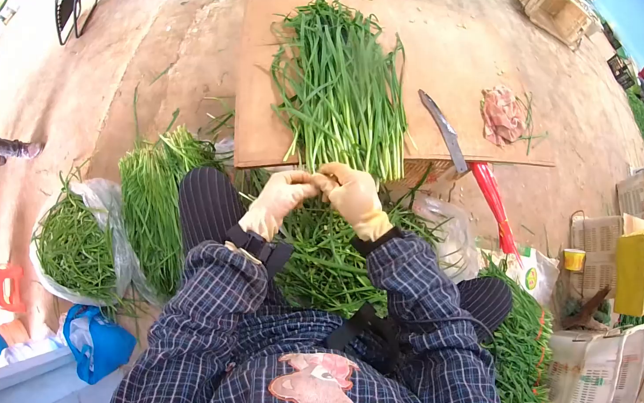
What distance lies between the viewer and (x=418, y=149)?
557mm

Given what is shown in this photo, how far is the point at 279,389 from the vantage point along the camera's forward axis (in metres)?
0.191

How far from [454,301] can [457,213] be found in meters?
0.408

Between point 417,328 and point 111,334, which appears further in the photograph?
point 111,334

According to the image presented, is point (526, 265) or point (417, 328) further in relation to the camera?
point (526, 265)

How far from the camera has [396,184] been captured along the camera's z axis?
70.1 centimetres

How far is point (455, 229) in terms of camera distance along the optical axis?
688mm

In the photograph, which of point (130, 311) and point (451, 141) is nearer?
point (451, 141)

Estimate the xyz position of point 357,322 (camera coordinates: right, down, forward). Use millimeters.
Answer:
(64, 206, 428)

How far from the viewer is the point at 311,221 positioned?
2.216ft

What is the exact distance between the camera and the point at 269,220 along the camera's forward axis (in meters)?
0.387

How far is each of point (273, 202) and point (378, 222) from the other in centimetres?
15.5

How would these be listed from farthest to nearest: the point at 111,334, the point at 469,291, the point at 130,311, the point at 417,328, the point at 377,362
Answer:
the point at 130,311 > the point at 111,334 > the point at 469,291 > the point at 377,362 > the point at 417,328

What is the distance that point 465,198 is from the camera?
3.238ft

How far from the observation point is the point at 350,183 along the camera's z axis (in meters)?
0.389

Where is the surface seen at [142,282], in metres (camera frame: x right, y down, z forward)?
(-0.640, 0.277, 0.773)

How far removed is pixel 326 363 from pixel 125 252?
0.864 m

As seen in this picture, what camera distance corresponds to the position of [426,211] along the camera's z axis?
2.485ft

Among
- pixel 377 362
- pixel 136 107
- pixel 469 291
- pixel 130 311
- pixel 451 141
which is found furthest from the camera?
pixel 136 107

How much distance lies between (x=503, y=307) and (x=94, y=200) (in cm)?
120.2

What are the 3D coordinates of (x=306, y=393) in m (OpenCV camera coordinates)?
(-0.011, 0.165, 0.189)

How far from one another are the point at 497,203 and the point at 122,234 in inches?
46.19

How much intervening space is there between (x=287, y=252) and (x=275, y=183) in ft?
0.354
